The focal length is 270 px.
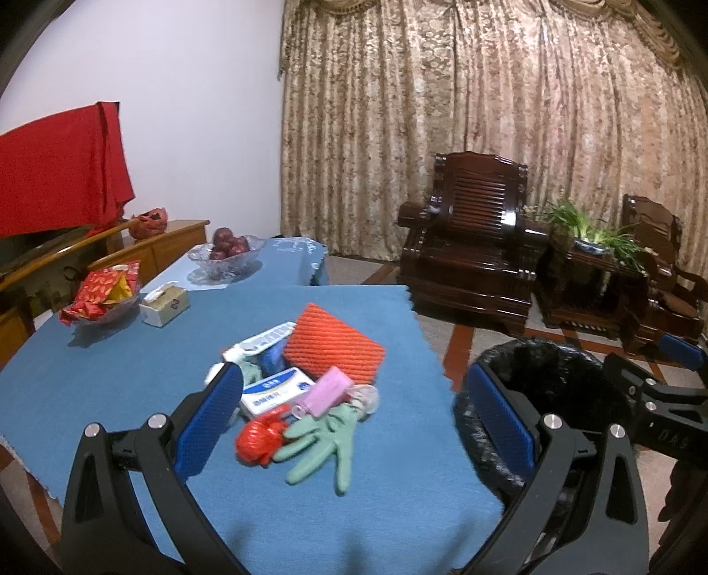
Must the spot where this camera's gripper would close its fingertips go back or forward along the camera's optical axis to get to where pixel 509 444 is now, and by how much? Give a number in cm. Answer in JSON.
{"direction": "back", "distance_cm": 6.1}

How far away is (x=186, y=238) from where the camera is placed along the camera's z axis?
4.496ft

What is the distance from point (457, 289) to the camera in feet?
4.638

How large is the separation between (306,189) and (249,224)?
0.658 metres

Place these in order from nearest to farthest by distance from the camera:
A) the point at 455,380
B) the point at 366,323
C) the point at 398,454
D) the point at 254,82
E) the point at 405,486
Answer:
the point at 405,486
the point at 398,454
the point at 366,323
the point at 455,380
the point at 254,82

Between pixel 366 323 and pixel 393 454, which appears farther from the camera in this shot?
pixel 366 323

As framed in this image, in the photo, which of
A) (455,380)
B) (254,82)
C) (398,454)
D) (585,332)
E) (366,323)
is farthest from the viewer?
(254,82)

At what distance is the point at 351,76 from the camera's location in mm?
1925

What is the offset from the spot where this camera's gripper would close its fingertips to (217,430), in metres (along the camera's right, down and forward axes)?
(-0.052, 0.018, -0.048)

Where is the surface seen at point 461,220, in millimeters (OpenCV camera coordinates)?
(757, -501, 1814)

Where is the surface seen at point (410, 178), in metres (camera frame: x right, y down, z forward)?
(0.454, -0.938, 2.126)

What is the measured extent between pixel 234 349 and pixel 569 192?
226.0 cm

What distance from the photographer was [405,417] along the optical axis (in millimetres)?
345

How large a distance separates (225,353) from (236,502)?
226mm

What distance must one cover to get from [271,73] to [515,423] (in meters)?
3.126

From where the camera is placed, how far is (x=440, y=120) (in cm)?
177.3

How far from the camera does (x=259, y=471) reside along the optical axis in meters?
0.258

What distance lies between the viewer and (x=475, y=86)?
1.515m

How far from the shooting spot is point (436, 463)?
0.270 meters

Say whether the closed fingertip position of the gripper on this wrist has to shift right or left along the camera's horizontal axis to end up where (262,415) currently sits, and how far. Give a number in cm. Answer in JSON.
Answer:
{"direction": "left", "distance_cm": 11.1}

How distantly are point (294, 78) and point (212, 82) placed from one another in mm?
978

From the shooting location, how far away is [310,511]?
0.216m

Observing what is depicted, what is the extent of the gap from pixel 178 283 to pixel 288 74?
2625 millimetres

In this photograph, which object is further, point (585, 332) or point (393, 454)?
point (585, 332)

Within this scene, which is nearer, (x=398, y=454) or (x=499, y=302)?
(x=398, y=454)

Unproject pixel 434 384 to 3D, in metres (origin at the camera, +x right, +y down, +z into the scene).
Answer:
(0.124, 0.149, 0.401)

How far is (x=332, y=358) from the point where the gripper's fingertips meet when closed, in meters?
0.258
